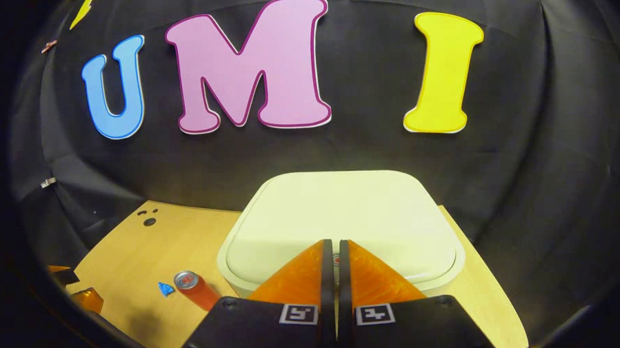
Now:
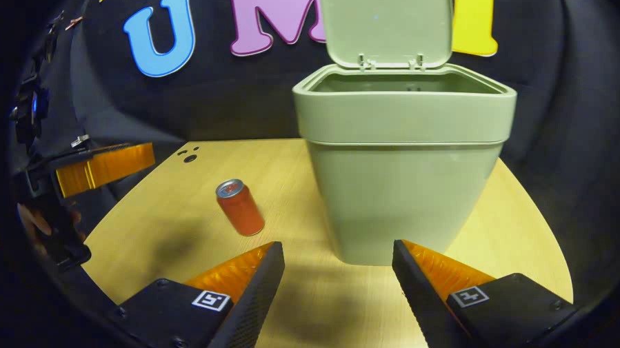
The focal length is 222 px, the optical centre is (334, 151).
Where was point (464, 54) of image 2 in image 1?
[428, 132]
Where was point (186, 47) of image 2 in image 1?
[136, 113]
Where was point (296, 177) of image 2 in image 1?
hidden
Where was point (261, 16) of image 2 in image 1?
[207, 90]
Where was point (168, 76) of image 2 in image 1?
[122, 140]
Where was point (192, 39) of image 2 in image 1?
[141, 105]
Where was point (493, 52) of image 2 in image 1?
[460, 126]
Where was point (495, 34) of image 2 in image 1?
[466, 104]
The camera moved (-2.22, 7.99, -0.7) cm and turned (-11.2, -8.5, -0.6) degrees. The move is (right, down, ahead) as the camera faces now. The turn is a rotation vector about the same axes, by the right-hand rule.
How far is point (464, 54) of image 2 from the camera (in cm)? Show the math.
Same point in image 1: (428, 132)
Lens distortion: too large to triangulate
Depth ≈ 25.0 cm
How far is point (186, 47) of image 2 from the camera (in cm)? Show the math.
Same point in image 1: (136, 113)
Lens distortion: too large to triangulate
Depth ≈ 28.8 cm
